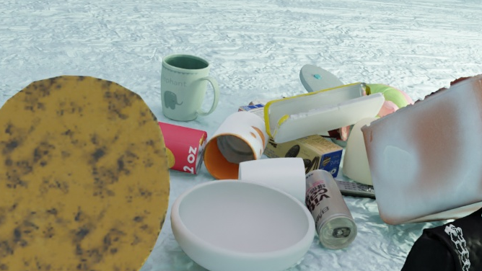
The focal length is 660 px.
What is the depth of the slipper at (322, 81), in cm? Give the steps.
Edge pixels: (305, 64), (345, 140)
Actual size across the line of sight ≈ 17.0 cm
Size in the image = √((345 − 305)² + (140 − 64)²) = 86 px
Depth = focal length × actual size / size in the image = 660 × 17.0 / 86 = 130.5 cm
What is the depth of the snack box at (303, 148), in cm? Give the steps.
Edge pixels: (237, 109), (342, 159)
Actual size across the line of sight ≈ 19.6 cm
Size in the image = √((342 − 237)² + (159 − 109)²) = 116 px
Depth = focal length × actual size / size in the image = 660 × 19.6 / 116 = 111.5 cm
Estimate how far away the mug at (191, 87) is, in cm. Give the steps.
Edge pixels: (188, 54), (188, 121)
Actual size across the line of sight ≈ 11.9 cm
Size in the image = 121 − 54 = 67 px
Depth = focal length × actual size / size in the image = 660 × 11.9 / 67 = 117.2 cm
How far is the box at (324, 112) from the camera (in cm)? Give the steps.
Edge pixels: (264, 124), (384, 99)
Actual size across the line of sight ≈ 20.0 cm
Size in the image = √((384 − 264)² + (124 − 99)²) = 123 px
Depth = focal length × actual size / size in the image = 660 × 20.0 / 123 = 107.3 cm
